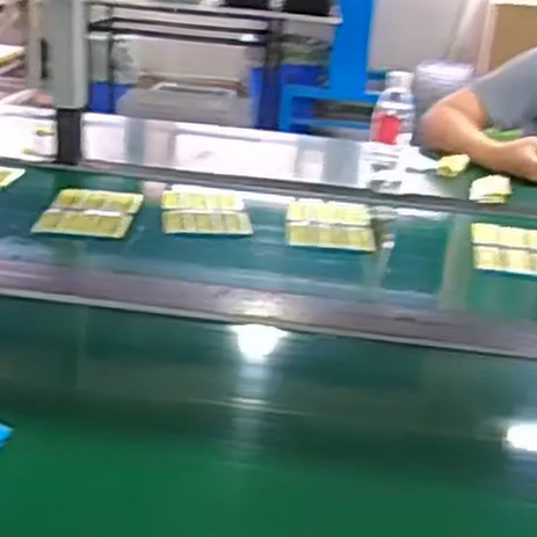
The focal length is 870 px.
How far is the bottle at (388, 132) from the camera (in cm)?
148.8
